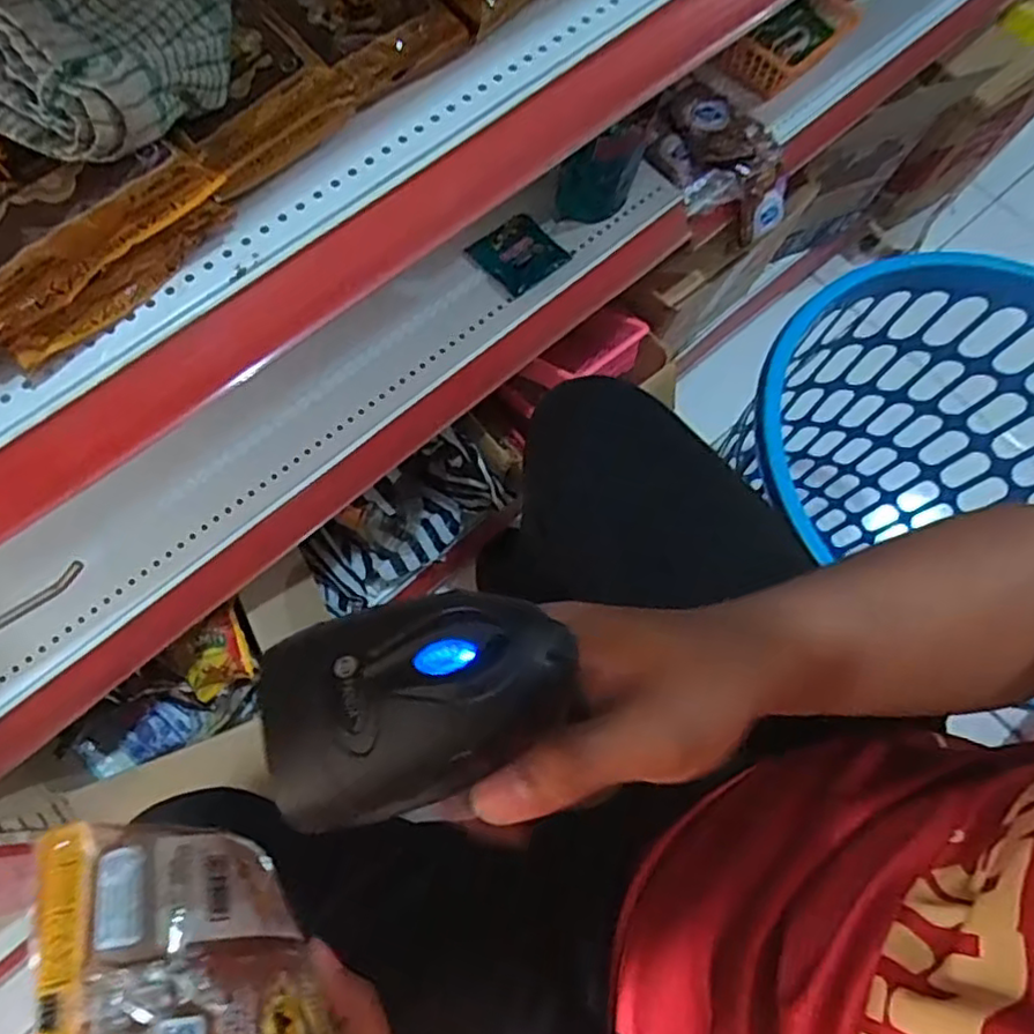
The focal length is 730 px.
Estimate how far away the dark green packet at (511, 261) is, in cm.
72.4
